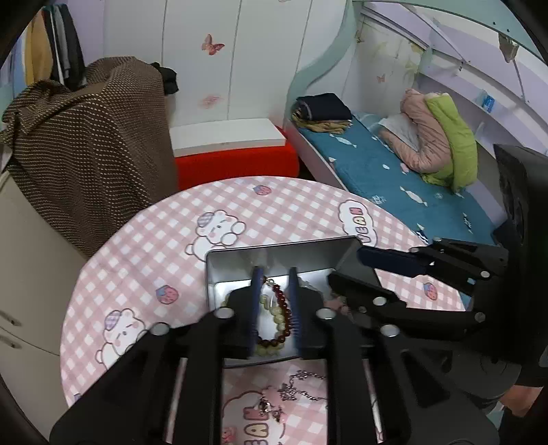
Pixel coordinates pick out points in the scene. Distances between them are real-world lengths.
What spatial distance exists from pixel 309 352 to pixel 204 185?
0.29 meters

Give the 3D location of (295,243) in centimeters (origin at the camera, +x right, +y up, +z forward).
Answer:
(1.8, -2.0, 18.0)

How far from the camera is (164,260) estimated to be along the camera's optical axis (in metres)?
0.22

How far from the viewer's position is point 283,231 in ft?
0.89

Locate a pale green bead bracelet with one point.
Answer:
(271,310)

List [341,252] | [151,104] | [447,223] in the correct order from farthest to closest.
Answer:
1. [447,223]
2. [151,104]
3. [341,252]

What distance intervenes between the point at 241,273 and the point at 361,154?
3.448ft

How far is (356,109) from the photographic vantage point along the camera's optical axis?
1360 mm

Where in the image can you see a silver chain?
(303,384)

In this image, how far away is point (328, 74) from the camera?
3.606ft

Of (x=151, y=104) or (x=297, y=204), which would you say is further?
(x=151, y=104)

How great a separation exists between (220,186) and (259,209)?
7.5cm

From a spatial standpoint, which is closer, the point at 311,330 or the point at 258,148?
the point at 311,330

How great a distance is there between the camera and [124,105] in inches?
15.36

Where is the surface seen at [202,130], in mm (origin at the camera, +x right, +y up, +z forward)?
(-403, 507, 1062)

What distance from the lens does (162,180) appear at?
28.26 inches

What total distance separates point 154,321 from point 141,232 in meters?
0.12

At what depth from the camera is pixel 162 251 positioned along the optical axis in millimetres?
227

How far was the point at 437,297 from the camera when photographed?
0.22 meters
